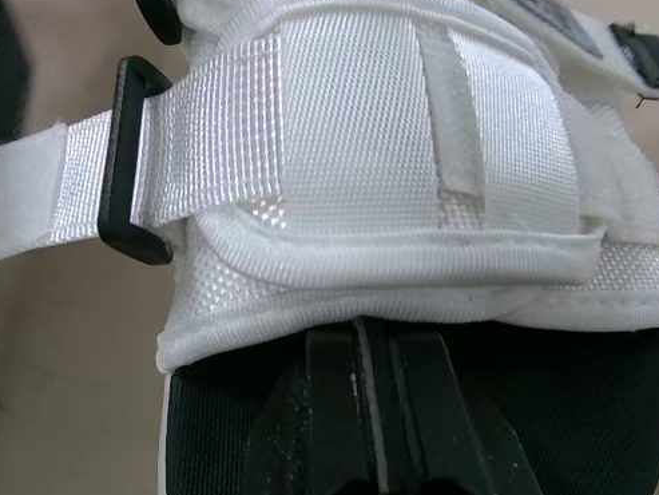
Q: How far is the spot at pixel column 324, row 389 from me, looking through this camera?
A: 65 mm
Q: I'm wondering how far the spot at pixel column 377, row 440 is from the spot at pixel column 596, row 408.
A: 56 mm
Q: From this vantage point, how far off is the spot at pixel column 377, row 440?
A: 60 mm
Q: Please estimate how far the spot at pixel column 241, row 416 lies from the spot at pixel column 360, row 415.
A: 30 mm
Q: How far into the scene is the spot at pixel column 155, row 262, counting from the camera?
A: 93 mm
